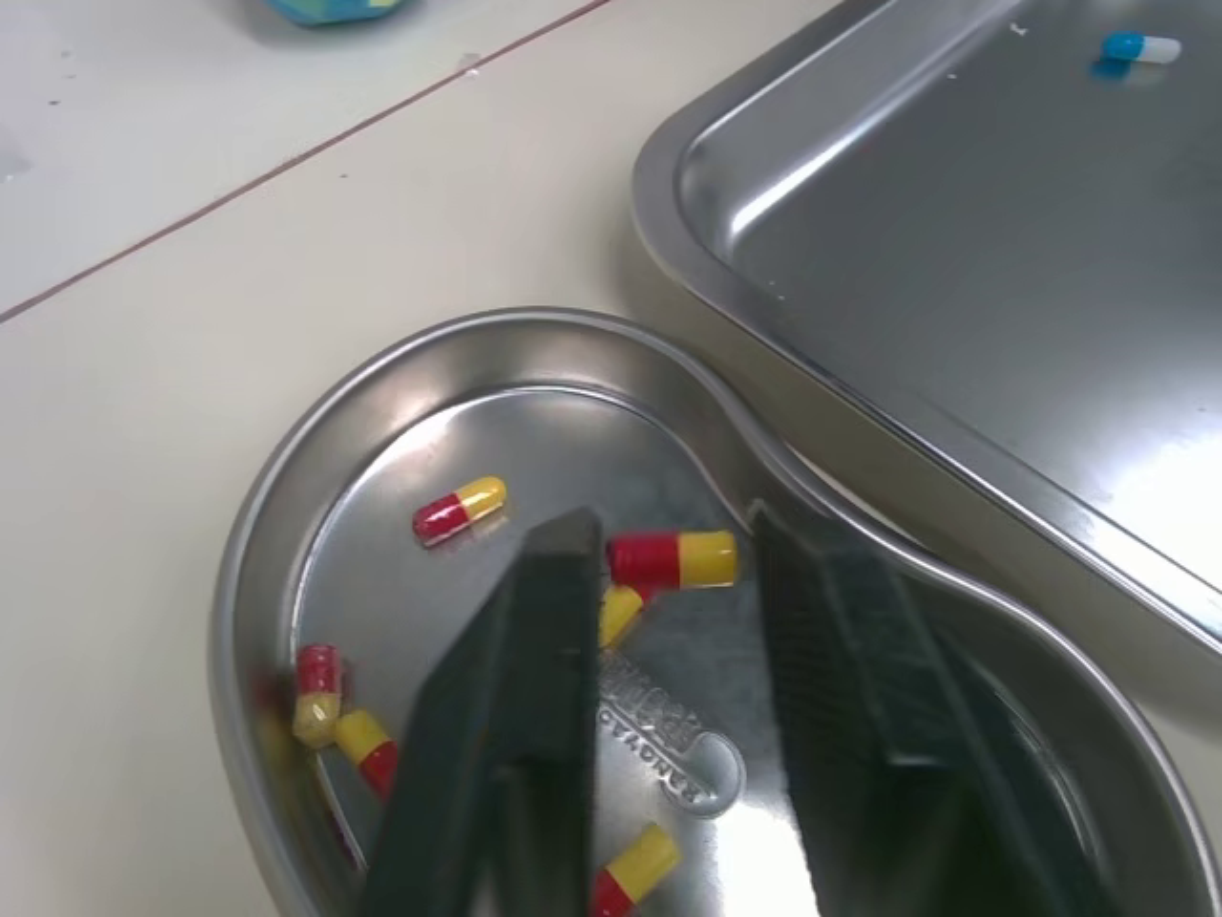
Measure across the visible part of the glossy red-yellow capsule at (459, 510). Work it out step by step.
Physical span ≈ 2.0 cm
Endpoints: (415, 532), (504, 488)
Span in the image = √((504 − 415)² + (532 − 488)²) = 99 px
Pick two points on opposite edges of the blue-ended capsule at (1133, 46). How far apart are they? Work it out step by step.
Physical span ≈ 2.5 cm
Endpoints: (1102, 44), (1180, 51)
Span in the image = √((1180 − 1102)² + (51 − 44)²) = 78 px
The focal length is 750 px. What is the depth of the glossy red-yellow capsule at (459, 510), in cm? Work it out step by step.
Depth = focal length × physical span ÷ span in the image = 750 × 2.0 ÷ 99 = 15.2 cm
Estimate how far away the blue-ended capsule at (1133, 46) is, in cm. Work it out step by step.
Depth = focal length × physical span ÷ span in the image = 750 × 2.5 ÷ 78 = 24.0 cm
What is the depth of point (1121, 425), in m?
0.172
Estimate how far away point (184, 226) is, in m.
0.207
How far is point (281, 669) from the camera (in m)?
0.136
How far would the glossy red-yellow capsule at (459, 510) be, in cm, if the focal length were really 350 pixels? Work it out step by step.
Depth = focal length × physical span ÷ span in the image = 350 × 2.0 ÷ 99 = 7.1 cm
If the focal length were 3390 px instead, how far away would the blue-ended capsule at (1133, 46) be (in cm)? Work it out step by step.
Depth = focal length × physical span ÷ span in the image = 3390 × 2.5 ÷ 78 = 108.7 cm
